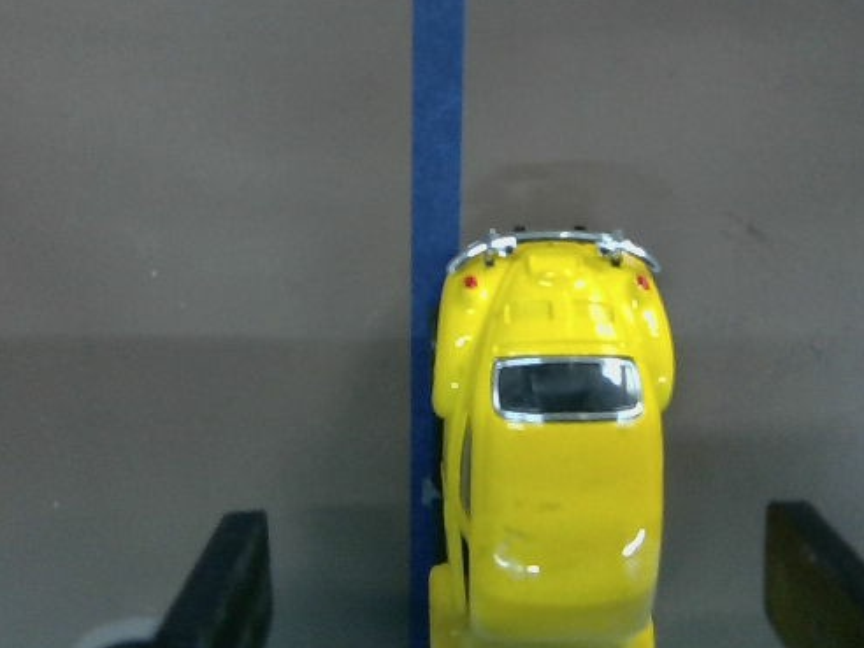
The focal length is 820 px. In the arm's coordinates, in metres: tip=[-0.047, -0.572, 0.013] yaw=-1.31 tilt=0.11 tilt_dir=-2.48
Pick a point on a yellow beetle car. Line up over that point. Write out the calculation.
Yellow beetle car: pixel (555, 348)
Going straight down, the gripper lands at: (511, 524)
Error right in the picture ≈ 0.006 m
Error up in the picture ≈ 0.042 m
Picture right, in the arm's axes = (cos(yaw), sin(yaw)) = (cos(-1.31), sin(-1.31)) = (0.258, -0.966)
Picture up, in the arm's axes = (-sin(yaw), cos(yaw)) = (0.966, 0.258)
Move = error right · picture right + error up · picture up = 0.006 · (0.258, -0.966) + 0.042 · (0.966, 0.258) = (0.042, 0.005) m
Goal = tip + move = (-0.047, -0.572) + (0.042, 0.005) = (-0.005, -0.567) m
Length of the move = √(0.042² + 0.005²) = 0.042 m
Already lined up (within 0.02 m)? 0.042 ≥ 0.02, so no
